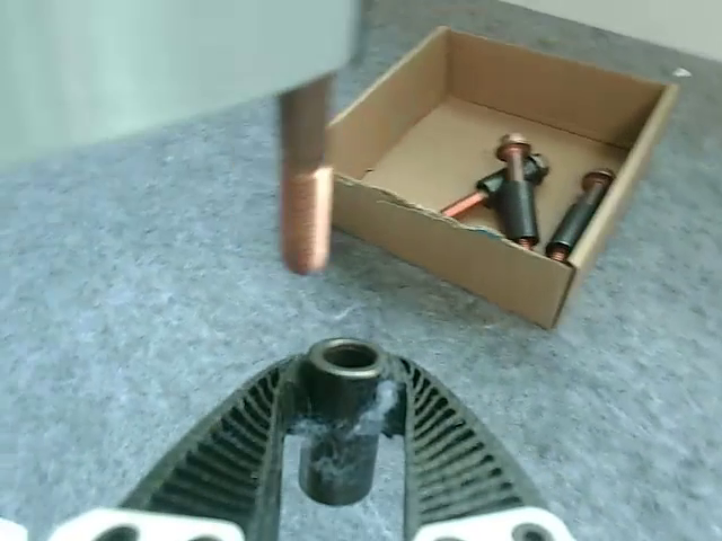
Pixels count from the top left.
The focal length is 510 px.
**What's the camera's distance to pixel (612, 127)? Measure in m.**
Relative to the camera, pixel (612, 127) sits at a depth of 0.314 meters.

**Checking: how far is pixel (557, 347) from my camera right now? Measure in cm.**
In camera coordinates, pixel (557, 347) has a depth of 24.1 centimeters.

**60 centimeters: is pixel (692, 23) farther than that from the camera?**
No.

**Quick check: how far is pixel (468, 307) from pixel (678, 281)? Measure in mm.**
The segment joining pixel (468, 307) and pixel (678, 281) has a length of 107 millimeters.

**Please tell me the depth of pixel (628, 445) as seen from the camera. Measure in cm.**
The estimated depth of pixel (628, 445) from the camera is 21.0 centimeters.

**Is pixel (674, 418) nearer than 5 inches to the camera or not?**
No.

